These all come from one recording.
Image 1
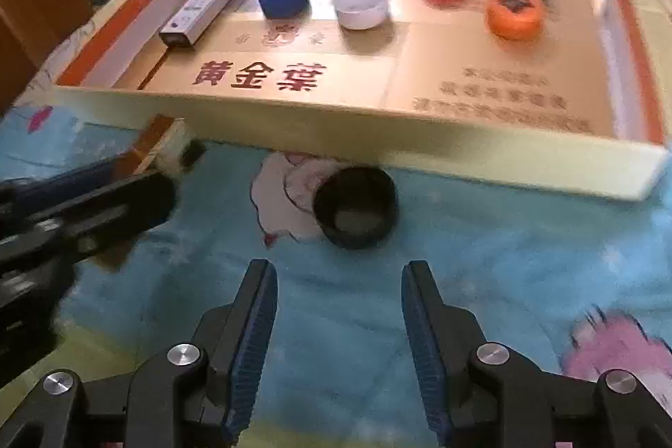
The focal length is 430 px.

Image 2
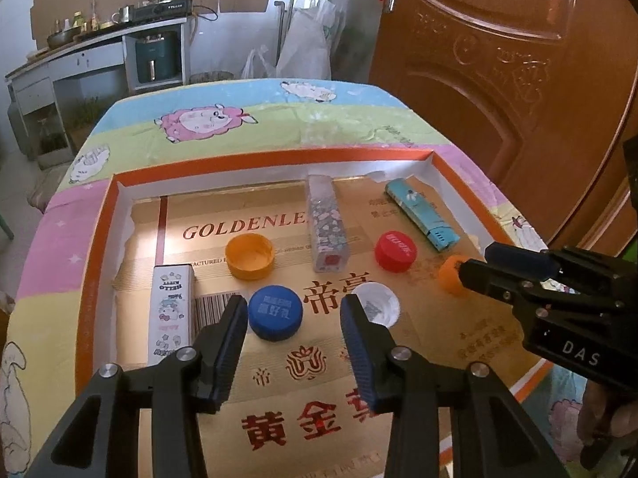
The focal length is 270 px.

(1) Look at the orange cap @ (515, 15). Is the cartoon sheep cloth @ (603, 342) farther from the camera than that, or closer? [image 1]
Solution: closer
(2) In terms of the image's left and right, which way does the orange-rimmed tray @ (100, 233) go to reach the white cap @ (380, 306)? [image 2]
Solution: right
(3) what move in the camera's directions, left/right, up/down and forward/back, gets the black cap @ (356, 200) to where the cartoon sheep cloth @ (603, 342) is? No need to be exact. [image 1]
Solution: right by 78 mm, down by 43 mm and back by 48 mm
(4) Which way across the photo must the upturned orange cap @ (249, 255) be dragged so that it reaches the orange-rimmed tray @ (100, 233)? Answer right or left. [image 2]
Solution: left
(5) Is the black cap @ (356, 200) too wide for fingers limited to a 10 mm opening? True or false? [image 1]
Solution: true
